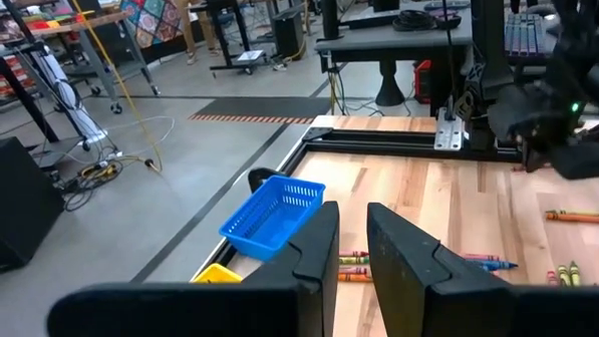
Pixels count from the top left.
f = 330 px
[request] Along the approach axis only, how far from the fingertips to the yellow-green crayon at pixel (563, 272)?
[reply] 23.7 centimeters
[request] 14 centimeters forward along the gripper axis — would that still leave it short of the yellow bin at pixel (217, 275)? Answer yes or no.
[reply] yes
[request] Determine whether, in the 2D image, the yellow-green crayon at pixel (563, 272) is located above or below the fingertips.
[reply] below
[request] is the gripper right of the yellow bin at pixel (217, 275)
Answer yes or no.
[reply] yes
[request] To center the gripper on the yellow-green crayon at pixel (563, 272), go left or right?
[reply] right
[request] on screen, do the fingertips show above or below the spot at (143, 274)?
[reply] above
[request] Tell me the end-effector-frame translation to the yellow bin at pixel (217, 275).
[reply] left 15.2 centimeters, down 23.5 centimeters, forward 25.3 centimeters
